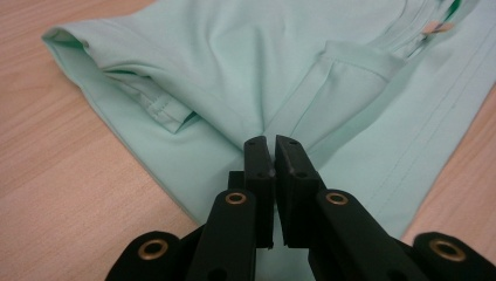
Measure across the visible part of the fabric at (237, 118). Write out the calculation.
Physical size ~ 19.9 cm
Edges: (102, 118), (472, 118)
Apparent size = 472 - 102 = 370 px
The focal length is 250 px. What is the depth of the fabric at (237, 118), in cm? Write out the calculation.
Distance from the camera = focal length * physical size / apparent size = 250 * 19.9 / 370 = 13.4 cm
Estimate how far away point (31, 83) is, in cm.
14.2
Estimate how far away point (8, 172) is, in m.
0.116
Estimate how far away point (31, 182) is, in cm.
11.5
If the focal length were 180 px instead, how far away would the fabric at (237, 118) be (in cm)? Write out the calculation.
Distance from the camera = focal length * physical size / apparent size = 180 * 19.9 / 370 = 9.7 cm
